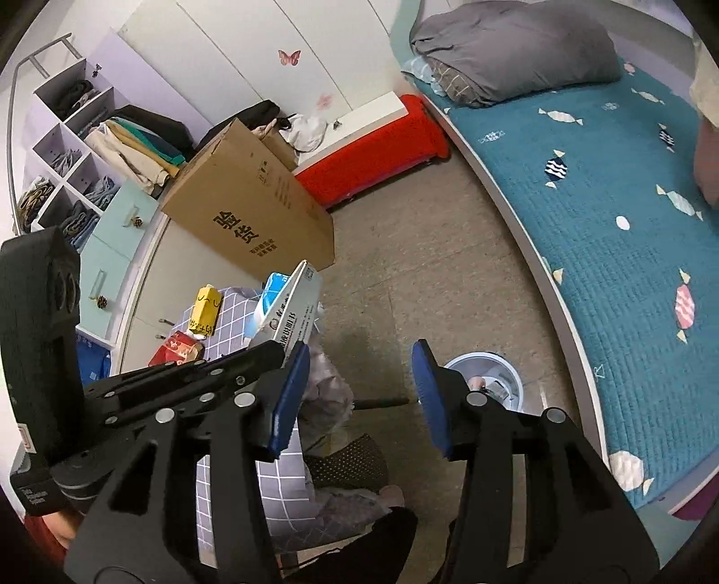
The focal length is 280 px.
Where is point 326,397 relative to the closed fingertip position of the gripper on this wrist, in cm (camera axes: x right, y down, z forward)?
(-6.1, 16.9, 30.8)

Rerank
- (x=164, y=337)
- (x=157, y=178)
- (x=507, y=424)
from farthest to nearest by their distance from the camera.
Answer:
(x=157, y=178)
(x=164, y=337)
(x=507, y=424)

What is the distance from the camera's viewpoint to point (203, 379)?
0.117m

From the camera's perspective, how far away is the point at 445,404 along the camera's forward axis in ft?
0.260

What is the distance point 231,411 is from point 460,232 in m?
1.206

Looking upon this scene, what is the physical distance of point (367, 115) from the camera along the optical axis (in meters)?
1.297

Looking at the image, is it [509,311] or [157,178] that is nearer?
[509,311]

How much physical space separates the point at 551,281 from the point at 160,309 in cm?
129.1

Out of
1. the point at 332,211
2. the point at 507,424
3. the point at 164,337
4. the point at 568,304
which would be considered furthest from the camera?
the point at 332,211

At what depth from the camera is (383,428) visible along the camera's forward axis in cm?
90.8

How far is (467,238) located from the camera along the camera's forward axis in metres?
1.121

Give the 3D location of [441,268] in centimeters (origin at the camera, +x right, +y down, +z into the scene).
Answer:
(33.0, -3.3, 111.9)

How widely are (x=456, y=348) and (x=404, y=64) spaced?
1.433 meters

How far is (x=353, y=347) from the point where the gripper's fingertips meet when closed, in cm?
104.7

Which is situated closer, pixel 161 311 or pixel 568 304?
pixel 568 304

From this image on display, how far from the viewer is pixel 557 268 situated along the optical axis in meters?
0.484

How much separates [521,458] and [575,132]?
1.044 meters

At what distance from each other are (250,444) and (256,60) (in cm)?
167.6

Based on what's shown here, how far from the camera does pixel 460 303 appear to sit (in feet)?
3.298

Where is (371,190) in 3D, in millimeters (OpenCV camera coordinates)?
(61, -509, 1580)

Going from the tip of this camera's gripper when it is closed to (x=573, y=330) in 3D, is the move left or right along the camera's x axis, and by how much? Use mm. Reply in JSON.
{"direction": "right", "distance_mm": 422}

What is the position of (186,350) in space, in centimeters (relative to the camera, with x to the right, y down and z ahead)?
(-34.4, 14.5, 45.2)

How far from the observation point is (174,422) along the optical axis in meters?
0.063

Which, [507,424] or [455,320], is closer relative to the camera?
[507,424]

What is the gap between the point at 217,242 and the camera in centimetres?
121.8

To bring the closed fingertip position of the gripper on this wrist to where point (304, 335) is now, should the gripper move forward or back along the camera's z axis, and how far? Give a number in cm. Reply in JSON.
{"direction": "forward", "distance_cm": 5.3}

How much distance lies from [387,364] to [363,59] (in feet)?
5.035
